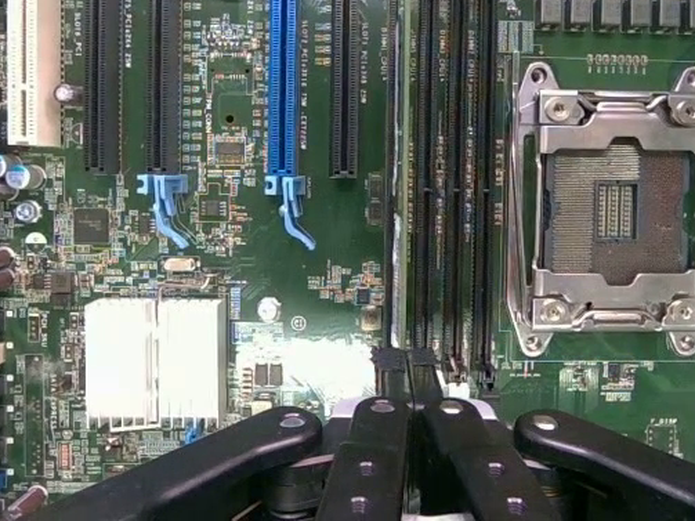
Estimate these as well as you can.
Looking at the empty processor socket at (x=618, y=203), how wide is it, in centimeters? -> That'd be about 4.8 centimeters.
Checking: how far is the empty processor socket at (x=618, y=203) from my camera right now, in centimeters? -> Depth: 19.0 centimeters.
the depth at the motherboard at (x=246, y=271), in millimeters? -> That's 189 millimeters.
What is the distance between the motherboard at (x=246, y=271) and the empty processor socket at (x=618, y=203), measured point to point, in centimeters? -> Roughly 13.2 centimeters.
